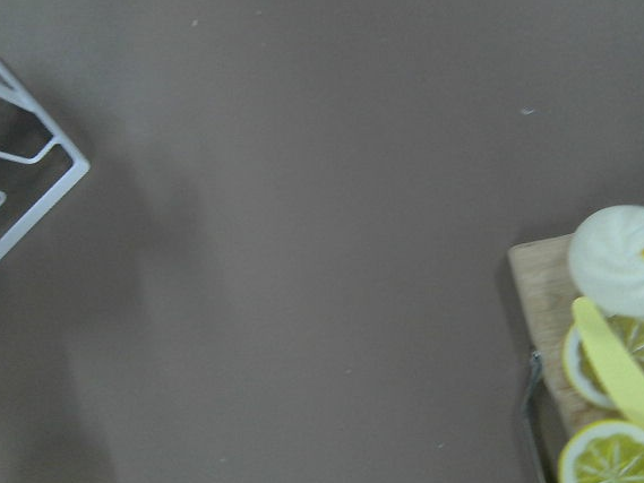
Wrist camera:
Operator: How far from the camera would you say point (119, 152) is? A rough figure will do.
Robot: ~391 millimeters
Operator: Which object, point (65, 120) or point (598, 180), has more distance to the camera?
Robot: point (65, 120)
Operator: closer to camera: point (208, 114) or point (434, 318)?
Robot: point (434, 318)
Operator: i need the depth for point (112, 370)
A rough figure will do.
Robot: ~369 millimeters
Operator: What's the 3D distance point (434, 318) to point (598, 180)? A rough figure will do.
Robot: ~132 millimeters
Operator: In this picture, how far from the camera is point (54, 391)? A rough figure will do.
Robot: ~375 millimeters
